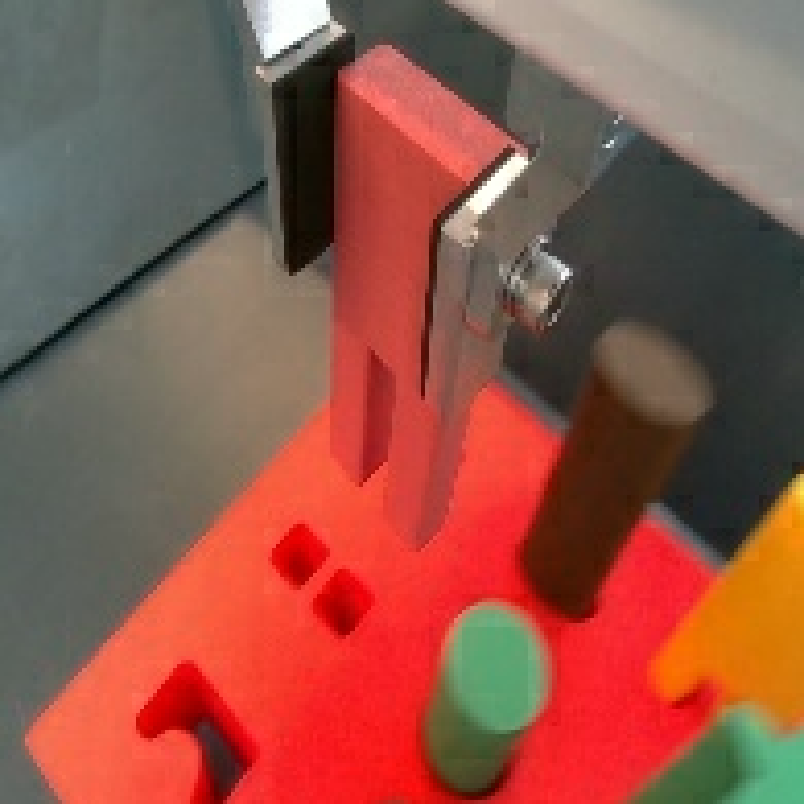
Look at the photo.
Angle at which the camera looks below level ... 50 degrees
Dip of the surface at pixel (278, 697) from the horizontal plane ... 0 degrees
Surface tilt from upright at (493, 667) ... 89 degrees
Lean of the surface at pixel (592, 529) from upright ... 1 degree
